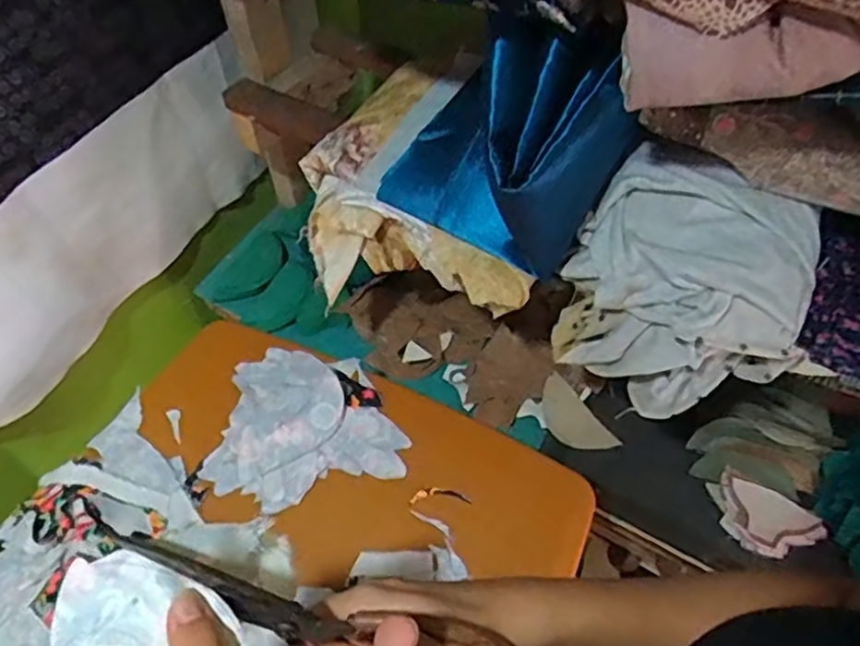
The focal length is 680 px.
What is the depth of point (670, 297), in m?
0.51
